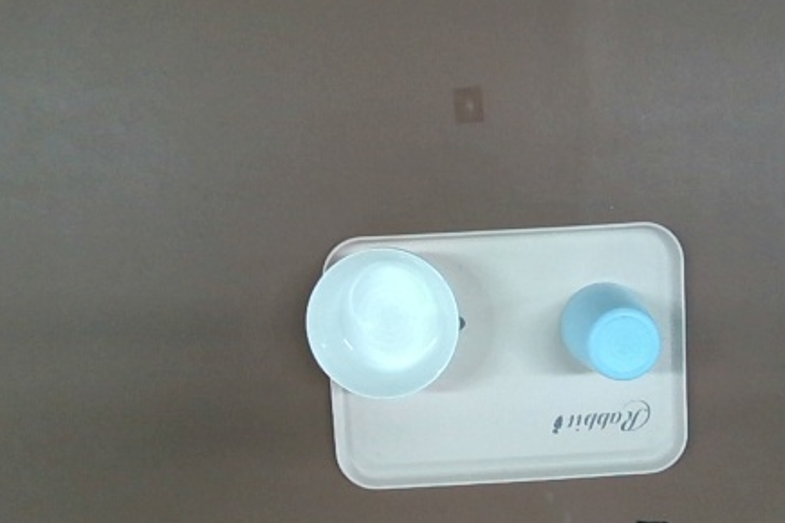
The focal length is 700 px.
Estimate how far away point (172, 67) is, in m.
0.58
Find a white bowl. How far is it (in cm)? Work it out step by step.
Position in the image: (383, 323)
Endpoints: (307, 323), (459, 323)
Size in pixels = 459 - 307 = 152 px
Real size ≈ 12.0 cm
Distance = focal length × real size / size in pixels = 700 × 12.0 / 152 = 55.3 cm
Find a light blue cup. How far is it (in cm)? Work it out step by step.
Position in the image: (610, 336)
Endpoints: (581, 362), (641, 303)
Size in pixels = √((641 - 581)² + (362 - 303)²) = 84 px
Real size ≈ 6.3 cm
Distance = focal length × real size / size in pixels = 700 × 6.3 / 84 = 52.5 cm
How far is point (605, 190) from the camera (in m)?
0.59
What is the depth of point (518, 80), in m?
0.58
